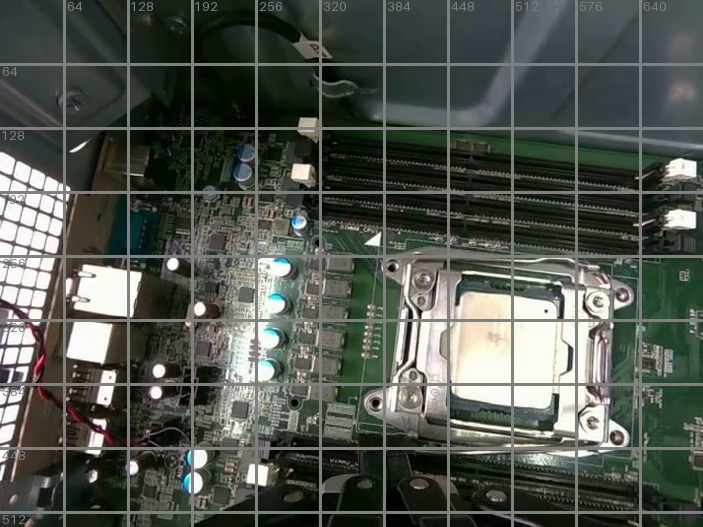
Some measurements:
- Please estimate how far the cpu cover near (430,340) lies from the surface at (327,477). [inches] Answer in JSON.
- {"value_in": 2.5}
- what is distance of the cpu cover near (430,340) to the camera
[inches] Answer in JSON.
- {"value_in": 6.7}
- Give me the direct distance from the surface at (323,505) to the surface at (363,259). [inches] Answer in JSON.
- {"value_in": 4.0}
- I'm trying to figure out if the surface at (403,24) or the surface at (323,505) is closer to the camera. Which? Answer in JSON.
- {"value": "surface at (323,505)"}
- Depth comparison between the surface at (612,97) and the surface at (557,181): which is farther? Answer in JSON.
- {"value": "surface at (557,181)"}
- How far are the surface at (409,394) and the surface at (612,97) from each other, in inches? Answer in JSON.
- {"value_in": 5.2}
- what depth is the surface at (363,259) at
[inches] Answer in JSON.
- {"value_in": 7.2}
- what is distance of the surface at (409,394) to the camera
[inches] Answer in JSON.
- {"value_in": 6.6}
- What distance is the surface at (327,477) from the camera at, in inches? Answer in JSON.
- {"value_in": 6.4}
